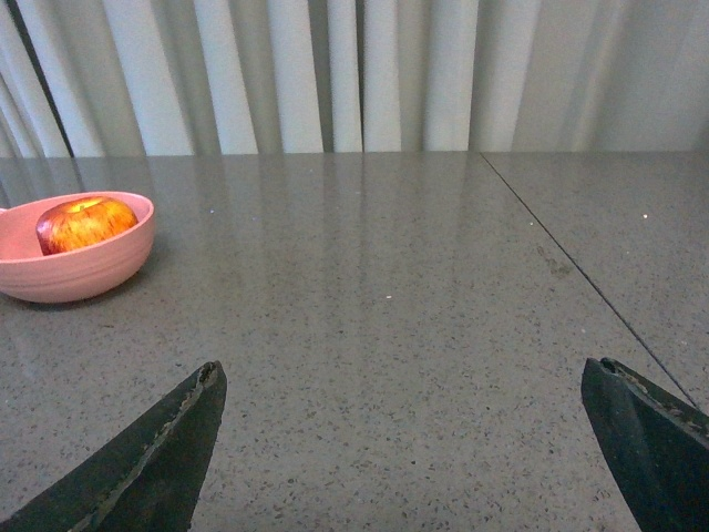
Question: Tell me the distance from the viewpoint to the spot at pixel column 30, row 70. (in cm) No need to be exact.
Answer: 66

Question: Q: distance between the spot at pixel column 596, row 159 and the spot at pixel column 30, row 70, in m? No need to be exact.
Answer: 0.87

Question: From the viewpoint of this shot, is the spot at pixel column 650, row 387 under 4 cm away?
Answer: No

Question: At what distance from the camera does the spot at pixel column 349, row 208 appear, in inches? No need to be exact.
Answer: 20

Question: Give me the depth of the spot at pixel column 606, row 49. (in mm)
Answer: 662

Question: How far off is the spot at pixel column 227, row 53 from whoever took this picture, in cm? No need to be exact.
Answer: 64

